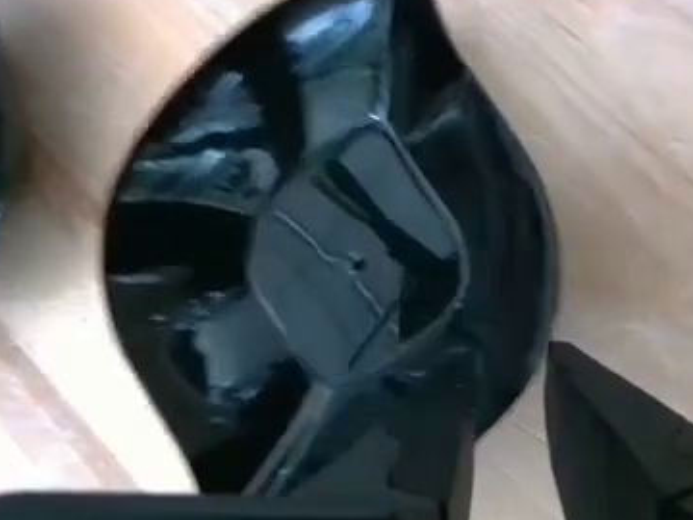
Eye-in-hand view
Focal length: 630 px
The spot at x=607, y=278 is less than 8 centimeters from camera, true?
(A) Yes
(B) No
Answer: (B) No
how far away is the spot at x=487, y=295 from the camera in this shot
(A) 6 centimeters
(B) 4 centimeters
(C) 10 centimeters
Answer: (C) 10 centimeters
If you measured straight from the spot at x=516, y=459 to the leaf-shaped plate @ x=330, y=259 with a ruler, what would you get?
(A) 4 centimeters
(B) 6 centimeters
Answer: (B) 6 centimeters
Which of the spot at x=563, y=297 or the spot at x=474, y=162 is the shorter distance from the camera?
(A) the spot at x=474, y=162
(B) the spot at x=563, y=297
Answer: (A) the spot at x=474, y=162
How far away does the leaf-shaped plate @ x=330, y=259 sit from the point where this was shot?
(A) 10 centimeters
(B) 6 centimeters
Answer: (A) 10 centimeters
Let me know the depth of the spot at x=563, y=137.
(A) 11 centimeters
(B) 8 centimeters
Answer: (A) 11 centimeters
